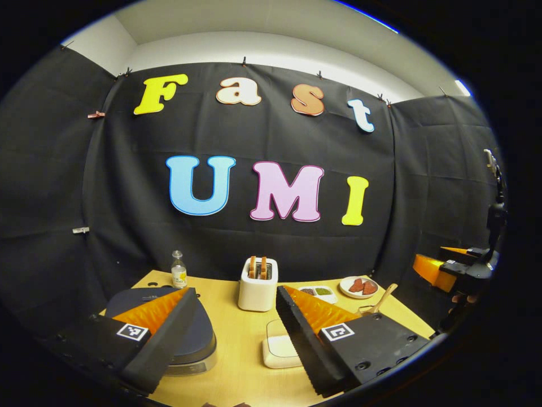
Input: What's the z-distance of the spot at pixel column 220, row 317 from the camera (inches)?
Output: I'd estimate 18.8 in.
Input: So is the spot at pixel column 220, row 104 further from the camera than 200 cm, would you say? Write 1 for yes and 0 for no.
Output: 0
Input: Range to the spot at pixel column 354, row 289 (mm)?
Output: It's about 674 mm away.
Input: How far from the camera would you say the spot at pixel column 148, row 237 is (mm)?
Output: That's 690 mm.
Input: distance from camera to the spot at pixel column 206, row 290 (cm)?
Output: Its depth is about 63.5 cm.
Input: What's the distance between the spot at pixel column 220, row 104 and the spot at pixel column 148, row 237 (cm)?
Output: Close to 83.7 cm.
